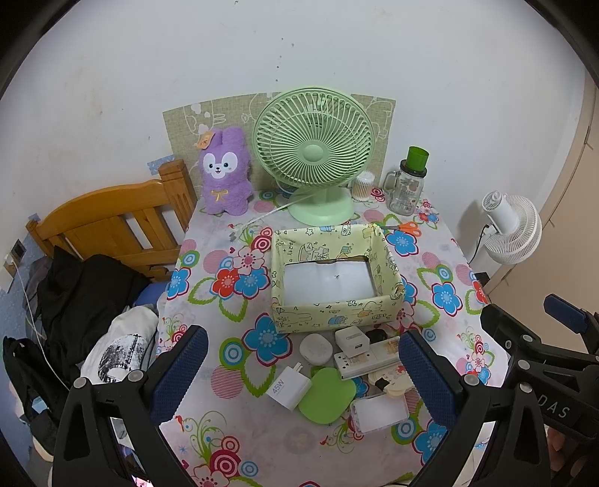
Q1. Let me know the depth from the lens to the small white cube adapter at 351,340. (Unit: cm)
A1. 33.4 cm.

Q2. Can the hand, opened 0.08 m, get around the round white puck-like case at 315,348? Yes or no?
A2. Yes.

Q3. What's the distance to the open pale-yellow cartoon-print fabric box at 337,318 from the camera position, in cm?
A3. 33.9 cm.

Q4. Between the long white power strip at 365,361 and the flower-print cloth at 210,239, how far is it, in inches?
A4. 16.9 in.

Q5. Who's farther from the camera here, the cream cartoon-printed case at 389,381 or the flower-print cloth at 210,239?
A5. The flower-print cloth.

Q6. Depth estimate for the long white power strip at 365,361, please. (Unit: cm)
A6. 32.0 cm.

